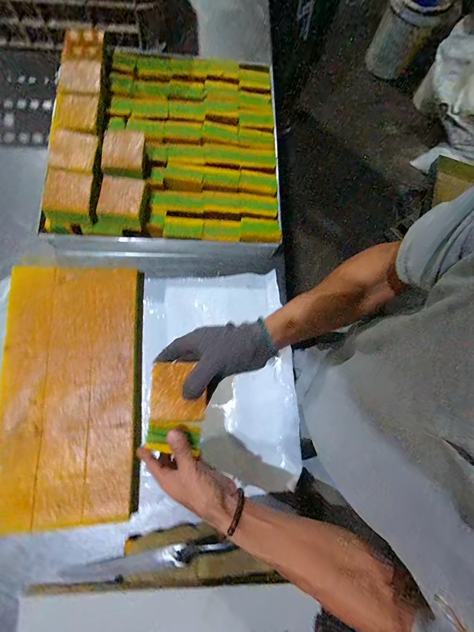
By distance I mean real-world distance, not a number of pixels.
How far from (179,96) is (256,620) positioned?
0.95 meters

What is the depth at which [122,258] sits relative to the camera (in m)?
0.59

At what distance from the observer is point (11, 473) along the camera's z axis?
45.5cm

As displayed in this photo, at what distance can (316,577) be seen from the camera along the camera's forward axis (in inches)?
13.02

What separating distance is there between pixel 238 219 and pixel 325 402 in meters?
0.36

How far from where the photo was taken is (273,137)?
0.61 meters

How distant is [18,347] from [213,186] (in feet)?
1.50

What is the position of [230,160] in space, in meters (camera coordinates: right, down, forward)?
(-0.014, -0.309, 0.587)

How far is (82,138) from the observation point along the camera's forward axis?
50.7 cm

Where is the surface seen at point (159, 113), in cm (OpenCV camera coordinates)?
(-15.6, -40.9, 59.3)

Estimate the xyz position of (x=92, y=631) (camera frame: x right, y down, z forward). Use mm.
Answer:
(-212, 460, 432)

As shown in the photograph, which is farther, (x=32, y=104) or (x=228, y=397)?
(x=32, y=104)

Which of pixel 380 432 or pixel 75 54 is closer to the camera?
pixel 380 432

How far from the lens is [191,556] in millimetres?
478

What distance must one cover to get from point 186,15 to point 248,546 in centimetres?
99.2

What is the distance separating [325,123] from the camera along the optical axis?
1.523 feet

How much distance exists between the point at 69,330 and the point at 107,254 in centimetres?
16.9

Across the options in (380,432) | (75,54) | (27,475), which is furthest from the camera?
(75,54)

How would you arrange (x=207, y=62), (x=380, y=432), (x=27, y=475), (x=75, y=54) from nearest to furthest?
(x=380, y=432) < (x=27, y=475) < (x=75, y=54) < (x=207, y=62)

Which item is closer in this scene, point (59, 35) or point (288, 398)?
point (288, 398)

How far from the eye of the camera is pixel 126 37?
652mm

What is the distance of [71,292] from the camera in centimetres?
53.0

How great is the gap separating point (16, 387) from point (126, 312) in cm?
21.6
